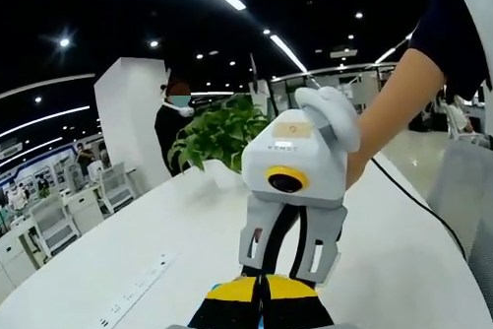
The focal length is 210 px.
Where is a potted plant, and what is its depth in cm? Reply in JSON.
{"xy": [220, 138], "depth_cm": 67.6}
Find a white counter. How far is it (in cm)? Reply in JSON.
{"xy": [89, 261], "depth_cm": 43.2}
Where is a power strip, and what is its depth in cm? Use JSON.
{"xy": [132, 295], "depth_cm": 30.5}
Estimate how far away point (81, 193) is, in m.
1.735
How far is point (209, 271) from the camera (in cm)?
35.6
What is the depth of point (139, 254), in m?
0.446
